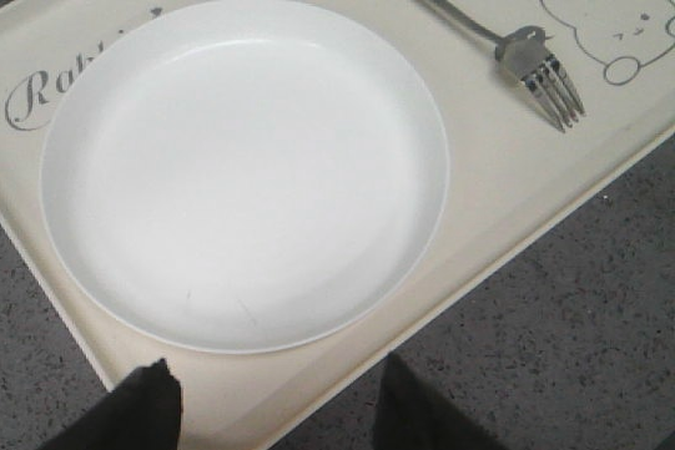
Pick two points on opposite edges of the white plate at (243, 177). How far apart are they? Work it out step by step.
Real span ≈ 18.4 cm
Edges: (41, 176), (447, 176)
Span in the image = 447 − 41 = 406 px
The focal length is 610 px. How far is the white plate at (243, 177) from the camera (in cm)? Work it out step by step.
Depth = focal length × real span ÷ span in the image = 610 × 18.4 ÷ 406 = 27.6 cm
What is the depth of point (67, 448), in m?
0.08
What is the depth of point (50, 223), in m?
0.27
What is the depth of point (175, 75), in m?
0.32
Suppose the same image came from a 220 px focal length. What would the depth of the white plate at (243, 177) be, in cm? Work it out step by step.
Depth = focal length × real span ÷ span in the image = 220 × 18.4 ÷ 406 = 10.0 cm
